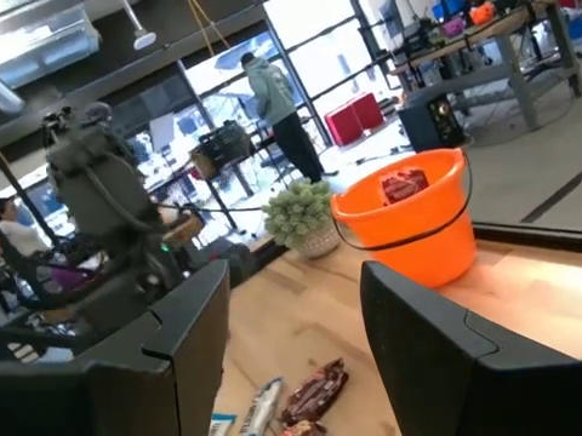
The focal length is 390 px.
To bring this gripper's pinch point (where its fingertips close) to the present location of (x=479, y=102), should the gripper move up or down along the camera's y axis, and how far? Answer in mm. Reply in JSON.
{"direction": "up", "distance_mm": 1052}

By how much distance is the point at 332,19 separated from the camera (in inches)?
192.54

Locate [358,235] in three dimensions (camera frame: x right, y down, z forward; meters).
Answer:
(0.080, 0.021, 0.479)

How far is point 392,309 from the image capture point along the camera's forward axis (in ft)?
0.290

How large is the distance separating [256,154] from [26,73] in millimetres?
2554

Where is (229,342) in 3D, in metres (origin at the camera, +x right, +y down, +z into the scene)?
(-0.096, 0.194, 0.612)

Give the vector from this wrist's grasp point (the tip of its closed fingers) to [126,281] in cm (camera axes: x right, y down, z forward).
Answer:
(-14.0, 3.5, 21.0)

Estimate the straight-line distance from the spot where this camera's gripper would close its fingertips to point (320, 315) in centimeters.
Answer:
47.0

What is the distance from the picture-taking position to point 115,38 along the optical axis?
4.281 metres

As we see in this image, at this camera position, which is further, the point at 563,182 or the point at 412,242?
the point at 563,182

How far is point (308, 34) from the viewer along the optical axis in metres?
4.841

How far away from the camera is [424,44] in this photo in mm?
3714

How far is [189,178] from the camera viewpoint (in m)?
4.102

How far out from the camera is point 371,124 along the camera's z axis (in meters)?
4.959

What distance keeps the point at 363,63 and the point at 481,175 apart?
277.8cm

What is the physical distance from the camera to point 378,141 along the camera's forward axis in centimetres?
461.8

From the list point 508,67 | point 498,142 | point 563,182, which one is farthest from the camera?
point 498,142

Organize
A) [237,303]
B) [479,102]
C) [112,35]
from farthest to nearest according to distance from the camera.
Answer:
[112,35] → [479,102] → [237,303]

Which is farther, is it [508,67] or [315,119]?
[315,119]

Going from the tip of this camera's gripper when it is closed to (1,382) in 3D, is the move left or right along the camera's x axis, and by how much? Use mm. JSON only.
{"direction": "left", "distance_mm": 29}

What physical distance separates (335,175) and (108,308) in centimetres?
413.2

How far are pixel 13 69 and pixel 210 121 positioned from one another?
2086mm

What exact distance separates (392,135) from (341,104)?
82.1 centimetres

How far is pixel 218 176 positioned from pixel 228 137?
0.423 metres

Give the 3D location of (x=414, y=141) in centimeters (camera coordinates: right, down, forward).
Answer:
(117.5, -74.1, 385.7)

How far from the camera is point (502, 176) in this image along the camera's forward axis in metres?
2.721

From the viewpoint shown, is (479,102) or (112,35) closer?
(479,102)
